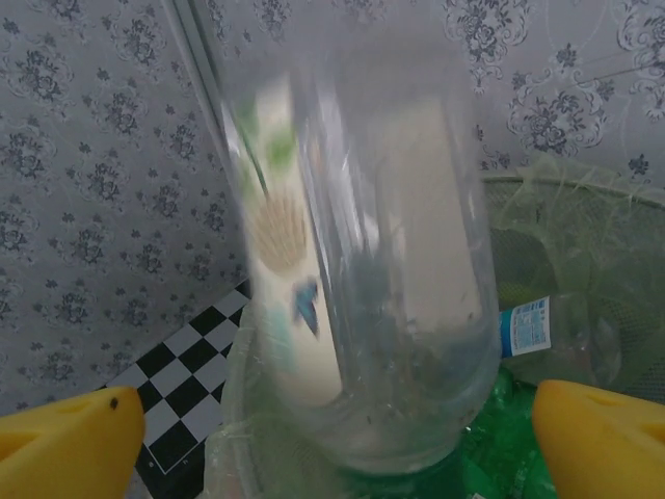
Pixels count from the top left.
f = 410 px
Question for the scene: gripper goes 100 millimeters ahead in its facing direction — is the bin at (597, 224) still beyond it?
Yes
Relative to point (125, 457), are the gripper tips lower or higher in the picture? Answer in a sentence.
In the picture, the gripper tips appear higher than point (125, 457).
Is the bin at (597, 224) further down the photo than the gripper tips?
No.
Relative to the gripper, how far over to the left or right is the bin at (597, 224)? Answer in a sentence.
Measured sideways from the fingers, the position of the bin at (597, 224) is 16.0 centimeters to the right.
